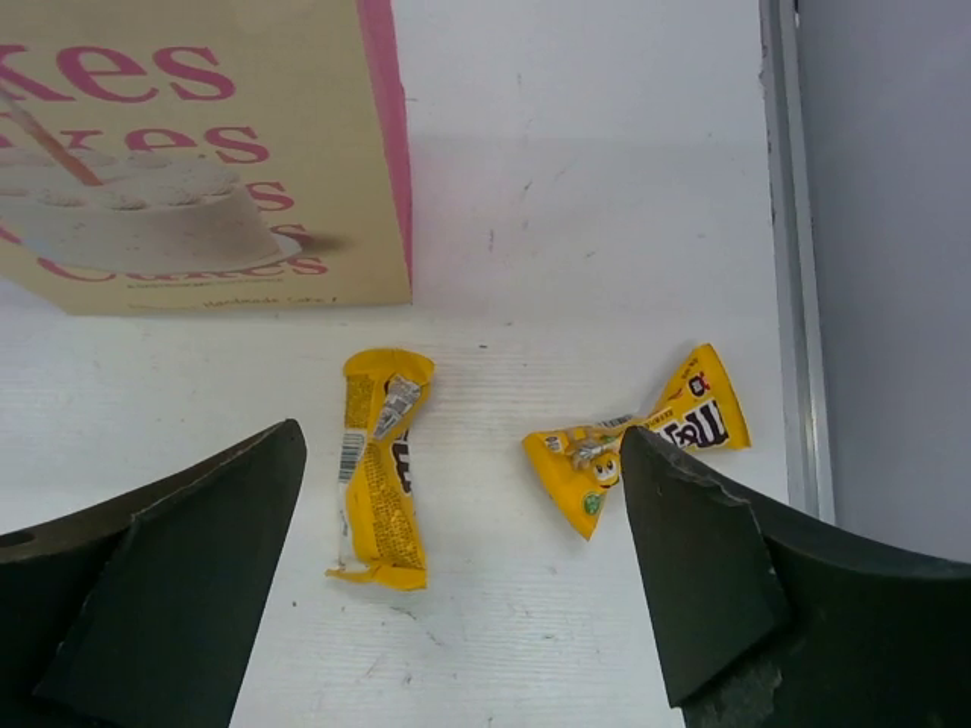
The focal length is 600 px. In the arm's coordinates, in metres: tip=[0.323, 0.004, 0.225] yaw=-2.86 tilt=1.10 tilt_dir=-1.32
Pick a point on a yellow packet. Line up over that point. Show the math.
Yellow packet: at (389, 379)
Going straight down, the gripper lands at: (456, 474)
Error right in the picture ≈ -0.039 m
Error up in the picture ≈ 0.051 m
Picture right, in the arm's axes = (cos(yaw), sin(yaw)) = (cos(-2.86), sin(-2.86)) = (-0.961, -0.278)
Picture up, in the arm's axes = (-sin(yaw), cos(yaw)) = (0.278, -0.961)
Move = error right × picture right + error up × picture up = -0.039 × (-0.961, -0.278) + 0.051 × (0.278, -0.961) = (0.052, -0.038) m
New position = tip + move = (0.323, 0.004) + (0.052, -0.038) = (0.375, -0.034) m
Distance to move = √(0.052² + (-0.038)²) = 0.064 m
Already lined up (within 0.02 m)? 0.064 ≥ 0.02, so no
